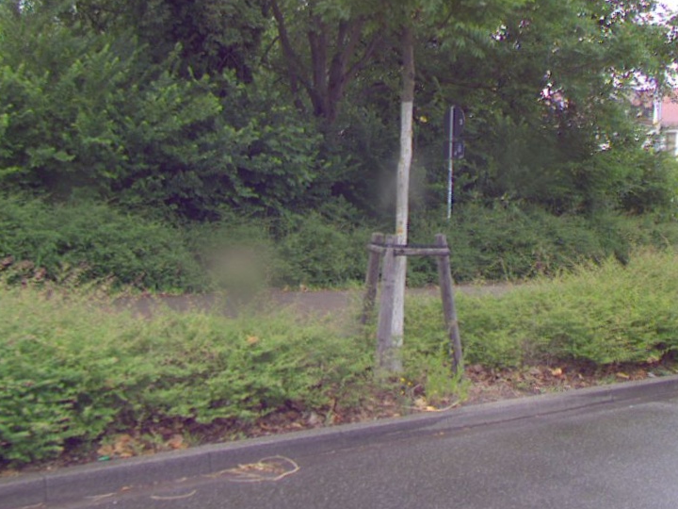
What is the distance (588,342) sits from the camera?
332 inches

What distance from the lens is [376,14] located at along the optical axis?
7.44m

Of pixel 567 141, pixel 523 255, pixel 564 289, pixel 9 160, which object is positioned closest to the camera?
pixel 564 289

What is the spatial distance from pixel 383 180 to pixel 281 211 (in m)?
3.70

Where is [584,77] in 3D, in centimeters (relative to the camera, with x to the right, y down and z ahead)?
(547, -384, 2153)

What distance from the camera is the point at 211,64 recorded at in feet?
54.4

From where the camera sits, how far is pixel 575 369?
8.37 metres

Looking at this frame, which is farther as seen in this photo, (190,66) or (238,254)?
(190,66)

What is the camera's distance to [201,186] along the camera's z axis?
14.1 meters

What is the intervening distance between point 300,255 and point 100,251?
3.45 meters

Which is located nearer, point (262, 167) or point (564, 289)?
point (564, 289)

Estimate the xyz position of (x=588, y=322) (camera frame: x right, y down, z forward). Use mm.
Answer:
(2154, 566, 8443)

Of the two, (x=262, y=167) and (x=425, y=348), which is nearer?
(x=425, y=348)

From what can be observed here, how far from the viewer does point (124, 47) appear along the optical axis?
1407 cm

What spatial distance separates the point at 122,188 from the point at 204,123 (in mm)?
2547

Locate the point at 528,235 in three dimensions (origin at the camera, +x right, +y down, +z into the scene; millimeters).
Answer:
(3474, -361, 17702)

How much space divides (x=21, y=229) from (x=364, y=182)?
7.36 m

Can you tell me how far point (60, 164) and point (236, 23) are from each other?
11.5 feet

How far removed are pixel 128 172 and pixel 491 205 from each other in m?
8.41

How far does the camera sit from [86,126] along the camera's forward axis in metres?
12.4

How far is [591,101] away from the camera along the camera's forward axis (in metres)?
20.7

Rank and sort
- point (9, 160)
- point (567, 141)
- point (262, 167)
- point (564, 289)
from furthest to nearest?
point (567, 141) → point (262, 167) → point (9, 160) → point (564, 289)

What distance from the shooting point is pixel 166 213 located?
13433mm
